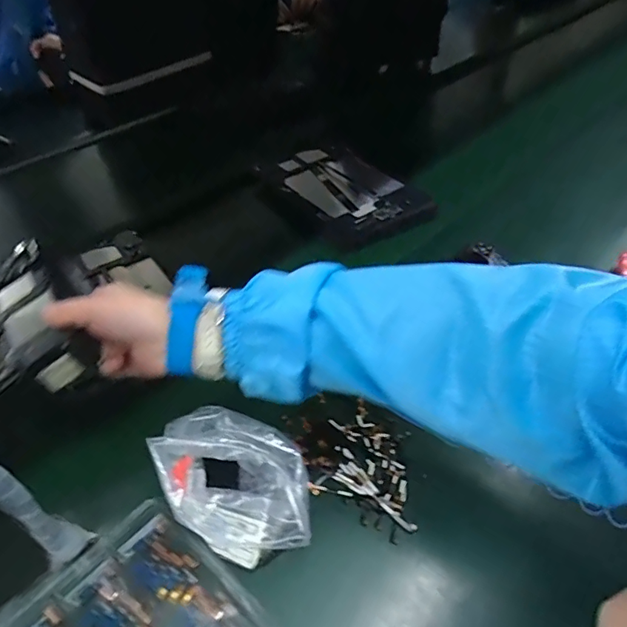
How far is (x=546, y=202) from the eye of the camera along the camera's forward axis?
760 mm

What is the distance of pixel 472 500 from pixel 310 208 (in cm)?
42.0

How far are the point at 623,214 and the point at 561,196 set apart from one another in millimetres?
94

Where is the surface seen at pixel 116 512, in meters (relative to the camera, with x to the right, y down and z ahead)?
(-0.161, 0.162, 0.394)

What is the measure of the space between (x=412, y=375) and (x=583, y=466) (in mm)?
111

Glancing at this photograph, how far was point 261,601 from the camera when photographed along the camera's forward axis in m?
0.331

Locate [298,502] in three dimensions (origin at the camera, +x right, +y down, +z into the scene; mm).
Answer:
(-10, 127, 323)

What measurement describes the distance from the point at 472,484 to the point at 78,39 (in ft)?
3.384

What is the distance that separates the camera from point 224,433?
0.356 metres

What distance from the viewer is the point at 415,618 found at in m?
0.323

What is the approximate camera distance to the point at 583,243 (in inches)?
31.47

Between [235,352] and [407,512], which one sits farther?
[407,512]

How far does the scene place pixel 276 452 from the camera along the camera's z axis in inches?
13.66

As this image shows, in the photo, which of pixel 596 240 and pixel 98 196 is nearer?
pixel 596 240

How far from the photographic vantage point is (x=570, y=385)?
0.264 metres

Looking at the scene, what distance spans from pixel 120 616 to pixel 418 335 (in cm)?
27.7

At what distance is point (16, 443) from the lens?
1.250 feet

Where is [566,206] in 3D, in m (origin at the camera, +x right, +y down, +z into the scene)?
(0.396, -0.168, 0.755)

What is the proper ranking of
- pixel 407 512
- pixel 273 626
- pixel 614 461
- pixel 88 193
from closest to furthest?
pixel 614 461, pixel 273 626, pixel 407 512, pixel 88 193

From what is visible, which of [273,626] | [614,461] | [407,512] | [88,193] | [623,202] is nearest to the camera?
[614,461]

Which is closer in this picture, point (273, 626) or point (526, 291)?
point (526, 291)

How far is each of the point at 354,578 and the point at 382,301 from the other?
0.655 ft

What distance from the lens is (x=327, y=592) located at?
0.337 m
